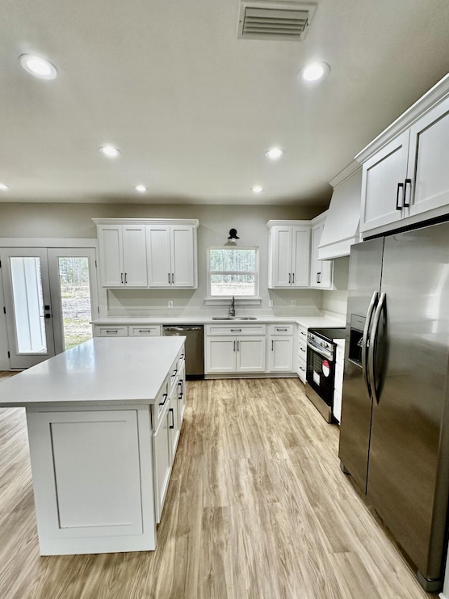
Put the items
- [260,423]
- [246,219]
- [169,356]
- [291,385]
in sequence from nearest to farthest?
[169,356]
[260,423]
[291,385]
[246,219]

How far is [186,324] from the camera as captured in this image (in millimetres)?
4046

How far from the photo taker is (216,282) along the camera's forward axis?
15.3ft

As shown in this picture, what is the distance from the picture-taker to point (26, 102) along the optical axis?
77.9 inches

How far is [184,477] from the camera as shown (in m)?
2.03

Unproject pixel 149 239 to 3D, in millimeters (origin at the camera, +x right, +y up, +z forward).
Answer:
(-1149, 907, 4245)

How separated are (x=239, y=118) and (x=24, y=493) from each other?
3.19 metres

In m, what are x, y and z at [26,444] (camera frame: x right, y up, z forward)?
(-1.87, -1.37, 2.53)

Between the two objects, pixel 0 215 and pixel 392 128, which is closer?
pixel 392 128

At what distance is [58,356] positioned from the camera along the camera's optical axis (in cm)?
211

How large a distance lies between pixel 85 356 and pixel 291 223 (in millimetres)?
3436

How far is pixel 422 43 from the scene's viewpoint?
1.45 metres

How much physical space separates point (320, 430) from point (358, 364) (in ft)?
4.14

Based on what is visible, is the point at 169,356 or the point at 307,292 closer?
the point at 169,356

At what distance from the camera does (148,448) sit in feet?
4.50

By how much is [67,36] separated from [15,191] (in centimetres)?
332

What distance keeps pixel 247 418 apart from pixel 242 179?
9.36 ft

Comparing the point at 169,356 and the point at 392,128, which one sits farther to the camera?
the point at 169,356

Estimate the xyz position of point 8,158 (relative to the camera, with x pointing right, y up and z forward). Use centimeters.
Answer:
(-222, 143, 290)

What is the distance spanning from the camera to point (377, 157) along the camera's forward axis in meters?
1.78

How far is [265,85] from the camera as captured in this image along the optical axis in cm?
178

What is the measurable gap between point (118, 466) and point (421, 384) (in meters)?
1.58

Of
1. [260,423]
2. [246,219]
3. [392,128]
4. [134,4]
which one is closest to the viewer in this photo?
[134,4]
